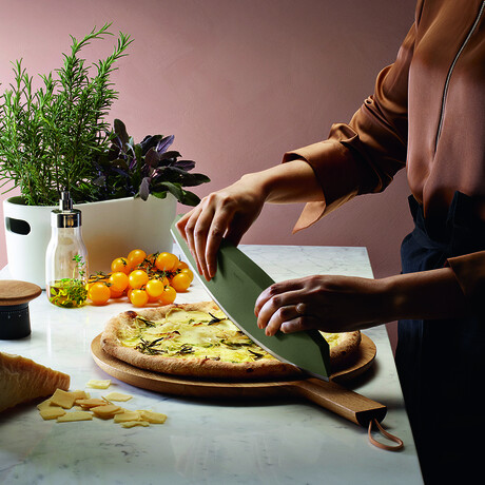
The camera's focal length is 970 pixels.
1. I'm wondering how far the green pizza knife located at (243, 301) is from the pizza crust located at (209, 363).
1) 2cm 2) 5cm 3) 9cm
3
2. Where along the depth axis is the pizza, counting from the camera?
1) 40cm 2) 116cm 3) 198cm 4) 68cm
2
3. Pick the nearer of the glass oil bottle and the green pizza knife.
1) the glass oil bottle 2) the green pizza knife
2
